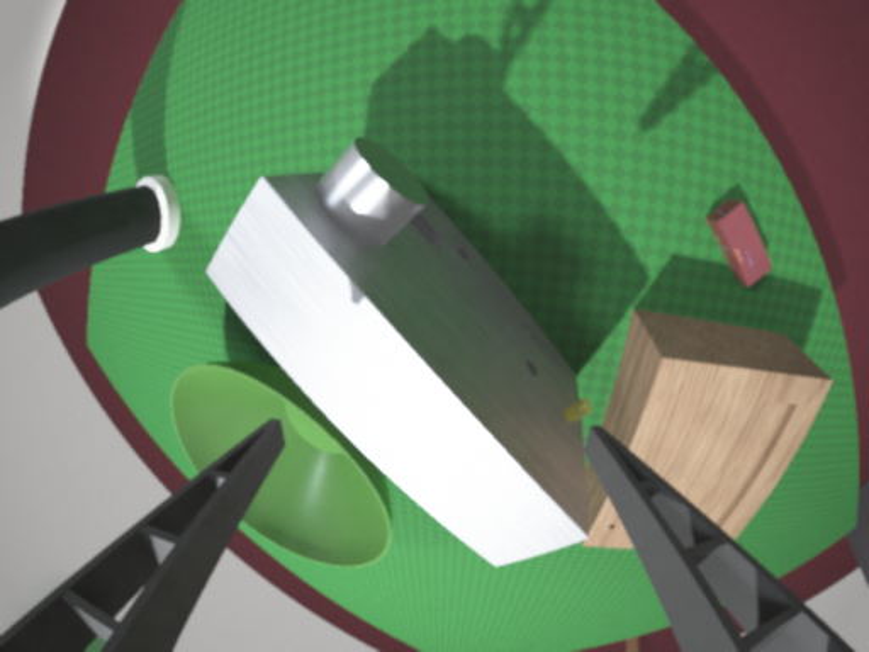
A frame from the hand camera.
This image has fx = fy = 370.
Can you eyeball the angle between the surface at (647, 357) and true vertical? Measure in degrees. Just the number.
0
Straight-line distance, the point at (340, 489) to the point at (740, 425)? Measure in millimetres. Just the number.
376
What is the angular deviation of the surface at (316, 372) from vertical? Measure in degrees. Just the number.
90
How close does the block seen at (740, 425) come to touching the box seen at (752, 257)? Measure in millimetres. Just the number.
37
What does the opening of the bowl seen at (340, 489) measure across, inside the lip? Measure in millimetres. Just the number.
238
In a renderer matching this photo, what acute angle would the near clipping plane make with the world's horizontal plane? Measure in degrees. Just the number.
28
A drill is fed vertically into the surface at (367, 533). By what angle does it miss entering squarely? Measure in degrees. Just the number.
61
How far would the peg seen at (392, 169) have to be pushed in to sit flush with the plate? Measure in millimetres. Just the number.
26
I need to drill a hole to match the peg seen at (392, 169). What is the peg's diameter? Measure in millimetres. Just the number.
41
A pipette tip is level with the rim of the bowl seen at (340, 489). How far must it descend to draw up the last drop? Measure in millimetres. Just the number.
104
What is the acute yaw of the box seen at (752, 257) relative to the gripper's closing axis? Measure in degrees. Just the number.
47
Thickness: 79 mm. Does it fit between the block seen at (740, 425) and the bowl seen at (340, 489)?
yes
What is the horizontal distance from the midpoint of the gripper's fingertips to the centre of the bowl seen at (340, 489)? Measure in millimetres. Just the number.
246
